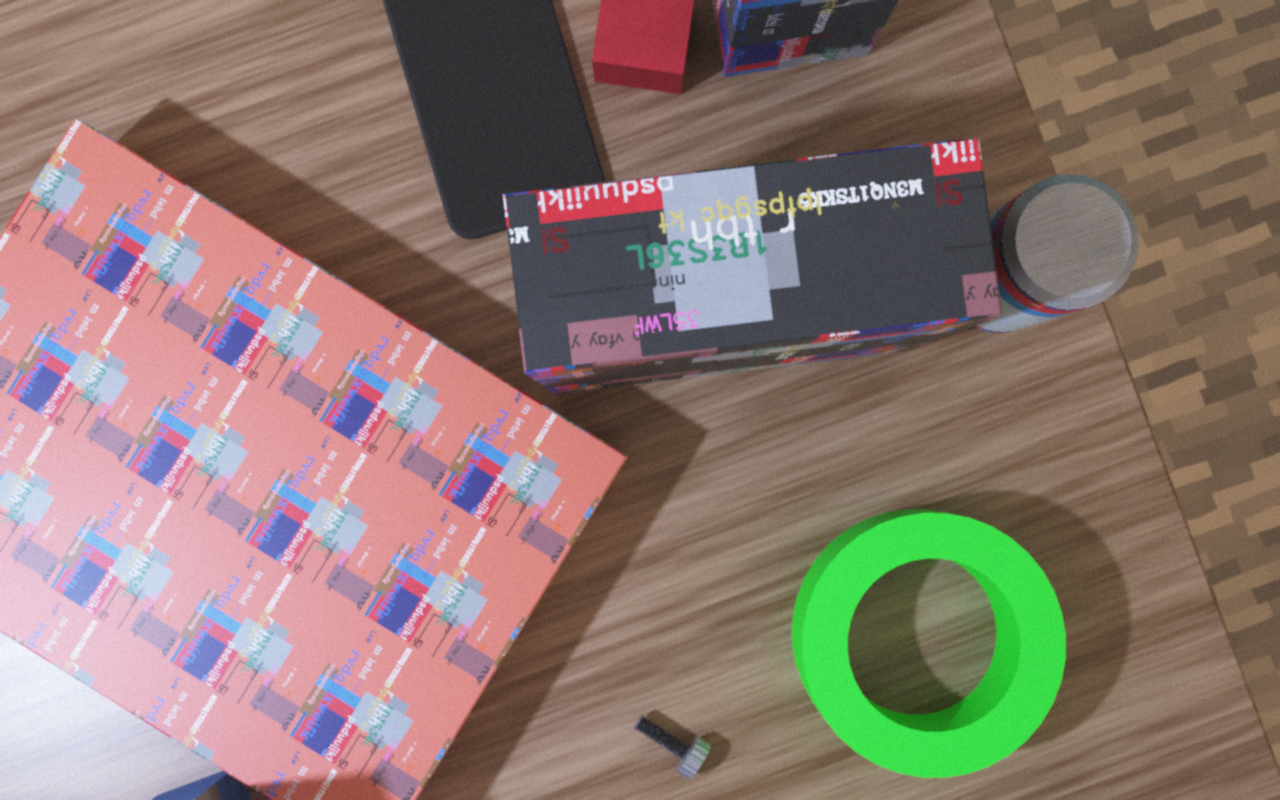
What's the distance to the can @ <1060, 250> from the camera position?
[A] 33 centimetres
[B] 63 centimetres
B
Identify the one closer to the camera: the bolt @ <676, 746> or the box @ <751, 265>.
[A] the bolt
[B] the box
B
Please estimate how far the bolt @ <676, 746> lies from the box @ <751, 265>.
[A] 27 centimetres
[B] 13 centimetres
A
